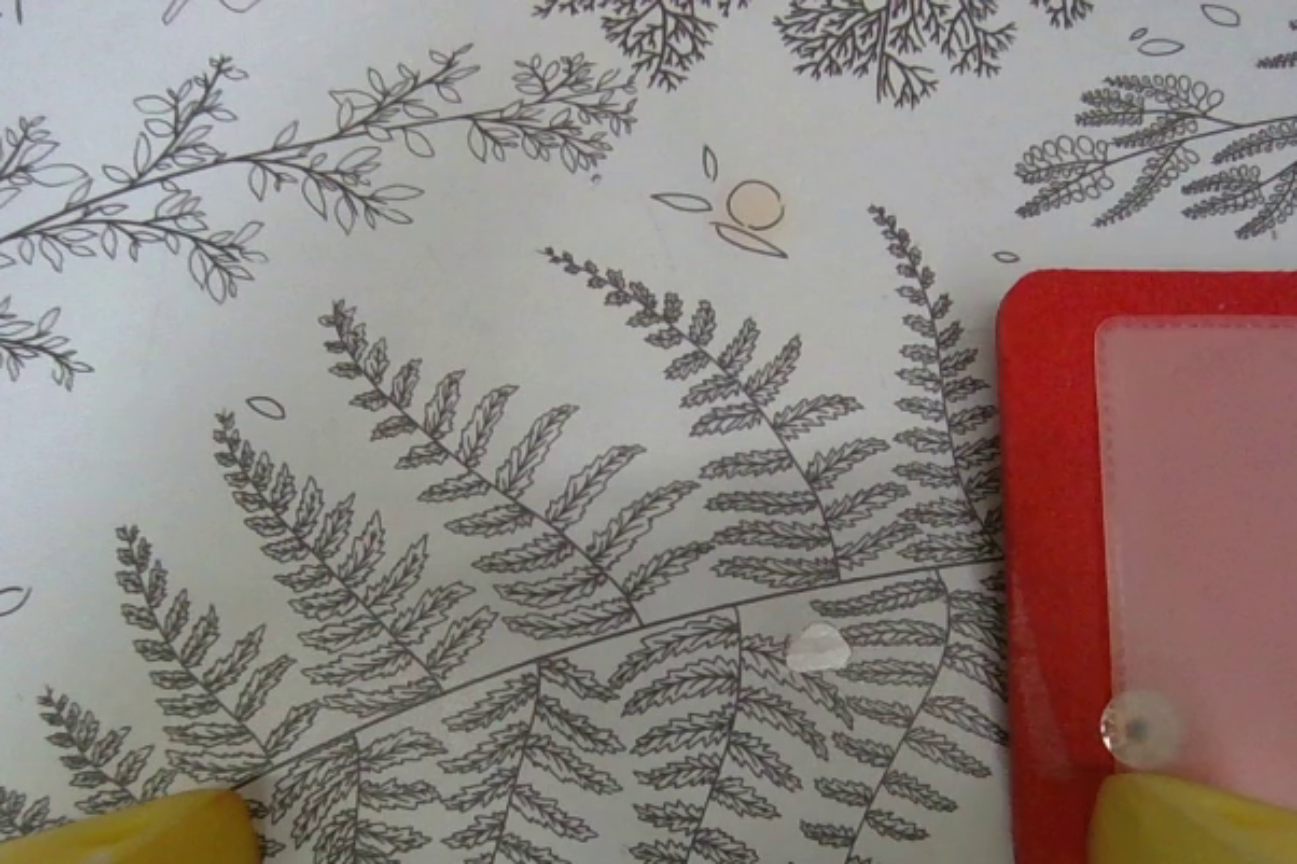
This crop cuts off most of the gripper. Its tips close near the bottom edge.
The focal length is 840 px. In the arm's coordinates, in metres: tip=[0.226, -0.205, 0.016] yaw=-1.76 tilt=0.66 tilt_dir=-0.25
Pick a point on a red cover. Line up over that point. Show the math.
Red cover: at (1056, 311)
Where the gripper would land: (668, 821)
Gap right in the image ≈ 0.047 m
Gap up in the image ≈ 0.059 m
Image right, in the arm's axes = (cos(yaw), sin(yaw)) = (cos(-1.76), sin(-1.76)) = (-0.188, -0.982)
Image up, in the arm's axes = (-sin(yaw), cos(yaw)) = (0.982, -0.188)
Move = gap right × image right + gap up × image up = 0.047 × (-0.188, -0.982) + 0.059 × (0.982, -0.188) = (0.049, -0.057) m
Goal = tip + move = (0.226, -0.205) + (0.049, -0.057) = (0.275, -0.262) m
Length of the move = √(0.049² + (-0.057)²) = 0.075 m
Lined up before the move (within 0.02 m)? 0.075 ≥ 0.02, so no
